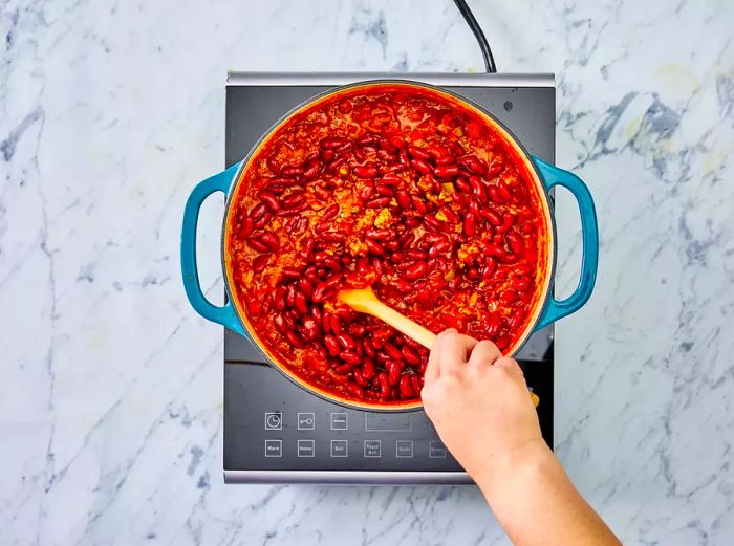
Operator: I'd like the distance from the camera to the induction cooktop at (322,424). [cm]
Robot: 97.8
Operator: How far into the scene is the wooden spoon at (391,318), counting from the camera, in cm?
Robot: 90.2
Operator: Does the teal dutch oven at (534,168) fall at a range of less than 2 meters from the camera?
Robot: Yes
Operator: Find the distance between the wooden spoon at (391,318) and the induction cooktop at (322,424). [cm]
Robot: 13.6
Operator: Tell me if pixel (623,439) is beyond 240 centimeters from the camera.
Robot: No
